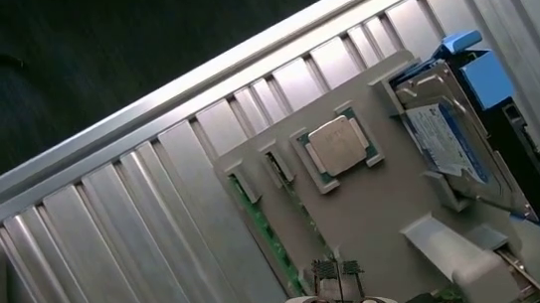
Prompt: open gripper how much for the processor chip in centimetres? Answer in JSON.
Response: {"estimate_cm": 4.9}

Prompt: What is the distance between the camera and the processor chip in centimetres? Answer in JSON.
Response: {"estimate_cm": 34.0}

